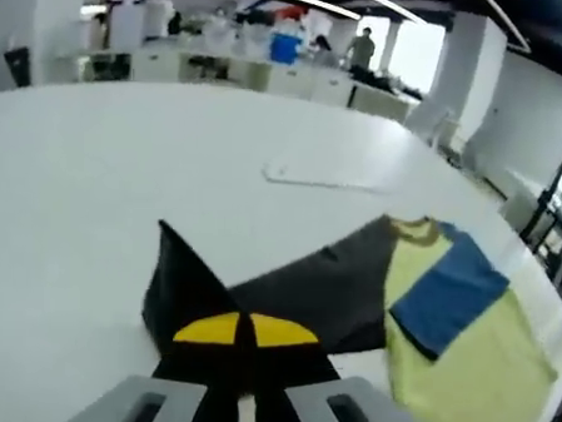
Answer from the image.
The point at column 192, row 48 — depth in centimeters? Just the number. 196.9
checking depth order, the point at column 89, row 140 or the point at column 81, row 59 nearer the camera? point at column 89, row 140
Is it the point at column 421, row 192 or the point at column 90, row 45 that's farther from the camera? point at column 90, row 45
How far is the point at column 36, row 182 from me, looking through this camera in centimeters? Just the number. 29.5
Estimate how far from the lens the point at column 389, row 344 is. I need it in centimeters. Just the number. 23.4
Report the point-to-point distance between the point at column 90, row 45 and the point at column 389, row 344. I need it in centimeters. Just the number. 267.3
